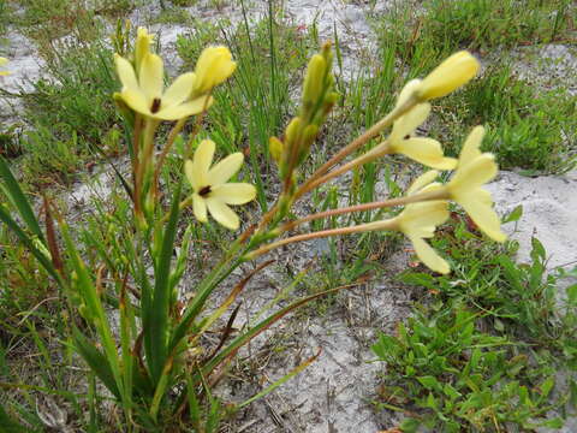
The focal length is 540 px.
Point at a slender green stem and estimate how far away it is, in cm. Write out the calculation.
Pixel: (358, 143)
Endpoints: (295, 194), (415, 98)
Apparent span = √((415 - 295)² + (194 - 98)²) = 154 px
Physical span ≈ 6.0 cm
Depth = focal length · physical span / apparent span = 540 · 6.0 / 154 = 21.0 cm
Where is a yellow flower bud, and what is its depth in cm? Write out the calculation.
Pixel: (448, 76)
Endpoints: (417, 96), (476, 59)
Apparent span = √((476 - 417)² + (96 - 59)²) = 70 px
Physical span ≈ 2.5 cm
Depth = focal length · physical span / apparent span = 540 · 2.5 / 70 = 19.3 cm
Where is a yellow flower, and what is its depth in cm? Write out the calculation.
Pixel: (473, 183)
Endpoints: (471, 131), (488, 236)
Apparent span = √((488 - 471)² + (236 - 131)²) = 106 px
Physical span ≈ 3.9 cm
Depth = focal length · physical span / apparent span = 540 · 3.9 / 106 = 19.9 cm
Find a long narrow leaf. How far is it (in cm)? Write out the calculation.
Pixel: (161, 297)
Endpoints: (154, 381), (180, 179)
Apparent span = √((180 - 154)² + (381 - 179)²) = 204 px
Physical span ≈ 9.5 cm
Depth = focal length · physical span / apparent span = 540 · 9.5 / 204 = 25.1 cm
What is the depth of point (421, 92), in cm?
20.0
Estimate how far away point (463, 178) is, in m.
0.199
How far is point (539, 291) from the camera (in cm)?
35.7
